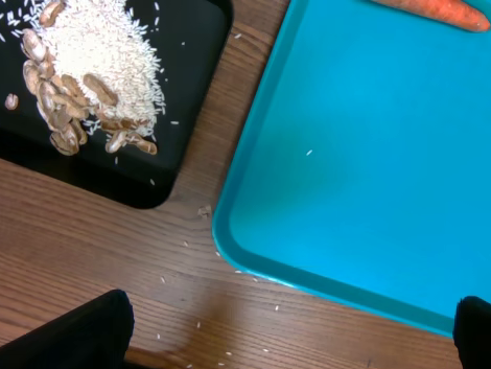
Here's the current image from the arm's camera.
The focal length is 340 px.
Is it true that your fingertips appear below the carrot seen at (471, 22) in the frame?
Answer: Yes.
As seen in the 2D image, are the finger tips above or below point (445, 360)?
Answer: In the 2D image, the finger tips are above point (445, 360).
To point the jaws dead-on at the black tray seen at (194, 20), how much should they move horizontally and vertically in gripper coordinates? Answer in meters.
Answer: You'd move 0.082 m left and 0.075 m up.
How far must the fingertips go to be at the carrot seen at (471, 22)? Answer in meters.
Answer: roughly 0.289 m
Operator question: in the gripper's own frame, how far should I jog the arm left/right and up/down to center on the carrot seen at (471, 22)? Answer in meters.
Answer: Move the gripper 0.146 m right and 0.073 m up.
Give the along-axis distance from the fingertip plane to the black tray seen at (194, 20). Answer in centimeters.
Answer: Approx. 23.8 cm.
